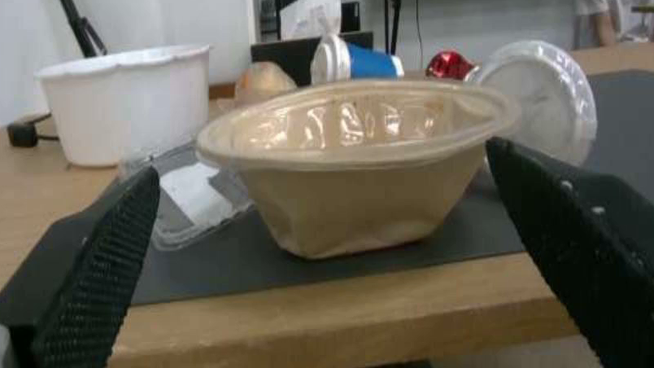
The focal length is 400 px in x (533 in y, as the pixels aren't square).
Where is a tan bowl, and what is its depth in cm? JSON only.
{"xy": [353, 159], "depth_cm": 18.5}
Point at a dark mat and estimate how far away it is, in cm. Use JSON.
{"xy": [401, 259], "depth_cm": 23.6}
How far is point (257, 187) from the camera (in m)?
0.215
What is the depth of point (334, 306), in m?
0.206
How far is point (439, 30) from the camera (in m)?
2.864
